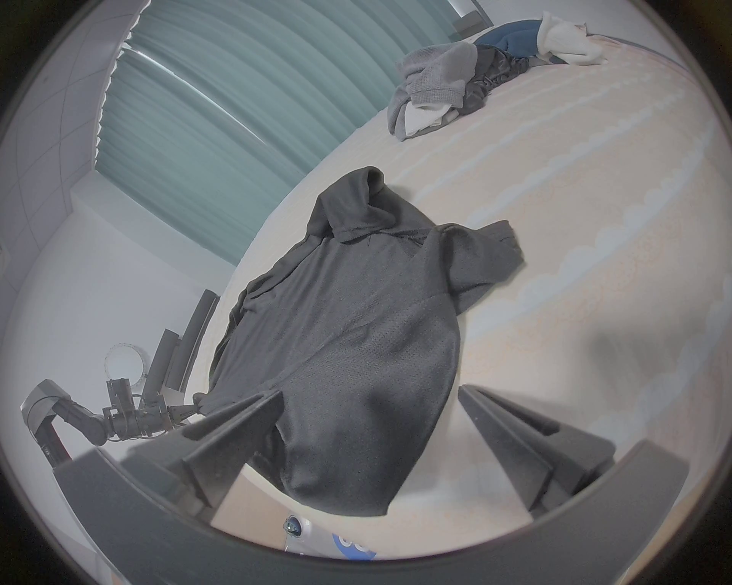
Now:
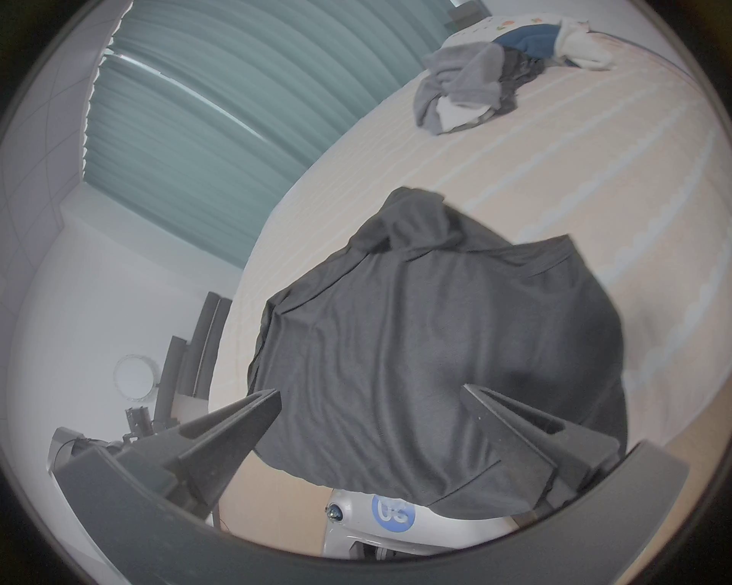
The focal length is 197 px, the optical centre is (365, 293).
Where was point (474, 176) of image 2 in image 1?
[417, 177]
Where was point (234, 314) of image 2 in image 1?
[218, 311]
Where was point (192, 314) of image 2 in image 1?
[187, 309]
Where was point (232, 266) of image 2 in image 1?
[230, 265]
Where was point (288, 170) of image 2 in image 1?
[289, 176]
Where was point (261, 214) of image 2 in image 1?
[261, 217]
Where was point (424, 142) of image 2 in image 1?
[390, 148]
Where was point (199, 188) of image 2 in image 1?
[203, 187]
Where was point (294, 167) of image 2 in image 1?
[294, 173]
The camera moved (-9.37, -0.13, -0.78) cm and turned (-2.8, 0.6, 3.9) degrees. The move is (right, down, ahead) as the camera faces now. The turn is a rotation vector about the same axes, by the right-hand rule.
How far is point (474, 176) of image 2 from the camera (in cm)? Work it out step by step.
Same point in image 1: (417, 177)
Lens distortion: too large to triangulate
Depth ≈ 21.9 cm
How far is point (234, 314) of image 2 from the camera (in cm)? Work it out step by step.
Same point in image 1: (218, 311)
Lens distortion: too large to triangulate
Depth ≈ 80.4 cm
